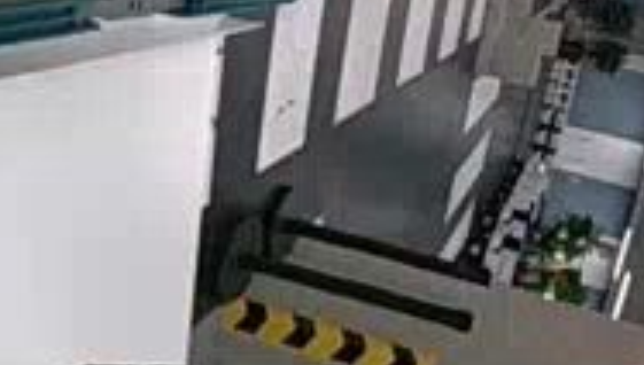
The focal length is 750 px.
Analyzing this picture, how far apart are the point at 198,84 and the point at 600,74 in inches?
632.64

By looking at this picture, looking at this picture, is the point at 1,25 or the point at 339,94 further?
the point at 339,94

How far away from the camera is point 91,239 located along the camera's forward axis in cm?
61.8

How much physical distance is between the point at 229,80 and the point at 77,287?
1.877m

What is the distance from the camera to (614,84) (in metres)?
15.262

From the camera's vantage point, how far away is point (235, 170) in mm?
2665

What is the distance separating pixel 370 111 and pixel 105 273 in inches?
132.24

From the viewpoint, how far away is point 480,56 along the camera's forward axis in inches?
260.65

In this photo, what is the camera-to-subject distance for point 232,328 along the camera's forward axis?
9.295 feet

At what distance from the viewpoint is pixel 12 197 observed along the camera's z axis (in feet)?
1.729

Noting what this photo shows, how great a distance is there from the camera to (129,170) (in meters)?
0.636

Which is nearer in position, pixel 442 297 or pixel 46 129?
pixel 46 129

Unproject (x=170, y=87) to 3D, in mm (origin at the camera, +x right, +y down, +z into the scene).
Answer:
(-122, -80, 657)

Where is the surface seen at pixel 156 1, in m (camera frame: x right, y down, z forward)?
(-0.069, -0.079, 0.341)

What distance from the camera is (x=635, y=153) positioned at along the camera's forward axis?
1533.4 centimetres

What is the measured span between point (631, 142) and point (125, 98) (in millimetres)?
16284

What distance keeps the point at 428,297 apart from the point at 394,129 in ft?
4.992

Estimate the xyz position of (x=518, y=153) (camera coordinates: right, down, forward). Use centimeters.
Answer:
(369.5, -54.7, 1367.2)

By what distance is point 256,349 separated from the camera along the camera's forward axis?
113.73 inches

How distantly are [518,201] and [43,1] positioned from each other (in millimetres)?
11971

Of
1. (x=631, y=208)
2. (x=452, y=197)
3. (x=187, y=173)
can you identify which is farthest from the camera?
(x=631, y=208)

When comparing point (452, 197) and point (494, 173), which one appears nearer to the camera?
point (452, 197)

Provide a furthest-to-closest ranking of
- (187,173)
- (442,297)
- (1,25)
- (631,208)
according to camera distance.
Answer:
(631,208)
(442,297)
(187,173)
(1,25)
